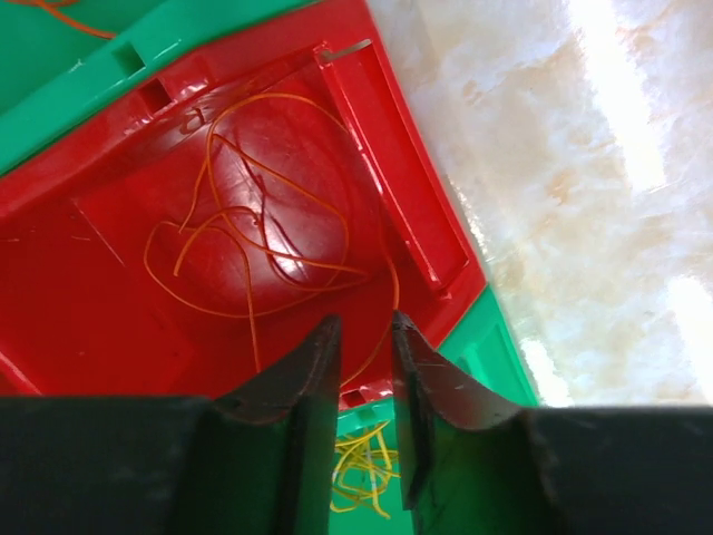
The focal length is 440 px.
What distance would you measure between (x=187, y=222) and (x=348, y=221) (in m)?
0.080

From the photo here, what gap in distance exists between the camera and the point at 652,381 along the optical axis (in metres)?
0.234

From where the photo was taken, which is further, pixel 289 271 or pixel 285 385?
pixel 289 271

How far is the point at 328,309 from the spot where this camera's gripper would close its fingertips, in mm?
68

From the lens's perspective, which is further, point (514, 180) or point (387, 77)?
point (514, 180)

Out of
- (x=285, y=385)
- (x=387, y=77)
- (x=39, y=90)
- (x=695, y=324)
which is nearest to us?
(x=285, y=385)

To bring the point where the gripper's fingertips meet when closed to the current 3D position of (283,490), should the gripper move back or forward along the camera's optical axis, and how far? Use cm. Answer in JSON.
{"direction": "back", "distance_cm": 9.8}

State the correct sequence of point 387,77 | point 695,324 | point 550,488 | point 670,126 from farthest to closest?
point 695,324, point 670,126, point 387,77, point 550,488

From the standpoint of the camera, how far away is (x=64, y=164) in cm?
12.4

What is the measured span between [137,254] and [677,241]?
0.858 ft

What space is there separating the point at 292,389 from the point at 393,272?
0.124 metres

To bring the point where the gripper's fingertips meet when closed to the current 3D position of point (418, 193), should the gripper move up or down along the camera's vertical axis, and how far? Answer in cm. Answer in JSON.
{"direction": "up", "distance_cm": 4.6}

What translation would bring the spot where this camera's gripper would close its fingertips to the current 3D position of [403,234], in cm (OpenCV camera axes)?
(1.4, -3.1, 1.0)

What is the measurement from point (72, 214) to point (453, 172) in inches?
7.18

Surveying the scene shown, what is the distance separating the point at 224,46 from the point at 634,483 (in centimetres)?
12.1

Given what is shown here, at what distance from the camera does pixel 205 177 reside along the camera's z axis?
20.2cm

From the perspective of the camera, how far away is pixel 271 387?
3.28 inches

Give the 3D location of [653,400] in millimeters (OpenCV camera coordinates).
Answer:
(162, 74, 240)

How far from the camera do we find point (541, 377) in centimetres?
24.0

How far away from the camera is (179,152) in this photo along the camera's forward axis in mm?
197

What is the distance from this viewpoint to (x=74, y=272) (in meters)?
0.198

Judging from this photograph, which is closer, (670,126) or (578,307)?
(670,126)

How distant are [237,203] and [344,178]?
0.053 metres

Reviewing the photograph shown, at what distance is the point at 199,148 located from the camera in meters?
0.196

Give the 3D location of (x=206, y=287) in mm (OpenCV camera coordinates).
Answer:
(-82, 10, 229)

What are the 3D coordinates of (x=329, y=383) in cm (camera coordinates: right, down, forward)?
(-0.7, 2.3, 8.6)

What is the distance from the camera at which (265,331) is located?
0.227m
